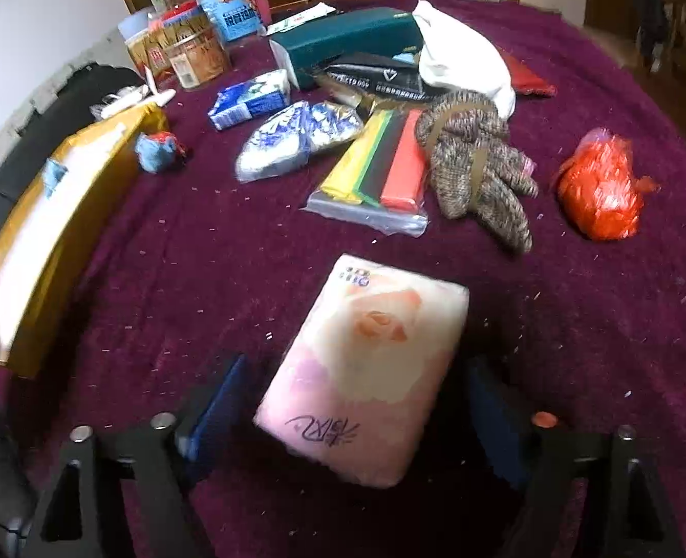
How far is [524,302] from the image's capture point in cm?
12.5

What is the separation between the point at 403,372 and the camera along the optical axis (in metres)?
0.099

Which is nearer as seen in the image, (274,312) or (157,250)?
(274,312)

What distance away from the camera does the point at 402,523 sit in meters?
0.090

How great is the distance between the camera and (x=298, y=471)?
4.29 inches

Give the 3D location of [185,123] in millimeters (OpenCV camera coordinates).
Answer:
(-183, -176, 297)

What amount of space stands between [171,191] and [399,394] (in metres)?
0.235

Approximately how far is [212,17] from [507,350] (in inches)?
24.16

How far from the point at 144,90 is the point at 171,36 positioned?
0.612 feet

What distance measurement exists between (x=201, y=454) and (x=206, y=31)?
47.6cm

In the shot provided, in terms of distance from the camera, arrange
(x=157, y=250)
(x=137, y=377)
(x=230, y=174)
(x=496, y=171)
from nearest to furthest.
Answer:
1. (x=496, y=171)
2. (x=137, y=377)
3. (x=157, y=250)
4. (x=230, y=174)

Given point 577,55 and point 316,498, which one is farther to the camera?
point 577,55

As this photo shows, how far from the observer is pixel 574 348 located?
0.355 ft

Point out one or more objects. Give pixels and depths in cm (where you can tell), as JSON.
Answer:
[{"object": "blue-white pouch", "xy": [293, 139], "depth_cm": 18.0}, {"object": "tray", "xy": [62, 211]}, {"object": "pink tissue pack", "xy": [370, 364], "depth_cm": 10.3}, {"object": "teal box", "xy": [349, 42], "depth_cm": 23.6}, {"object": "red plastic bag", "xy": [603, 189], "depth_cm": 11.0}]

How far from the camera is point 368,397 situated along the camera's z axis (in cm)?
9.7

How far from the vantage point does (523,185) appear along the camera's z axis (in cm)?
11.3

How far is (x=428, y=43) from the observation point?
0.512ft

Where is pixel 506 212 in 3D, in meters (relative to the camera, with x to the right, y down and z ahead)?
(0.069, -0.028, 0.119)
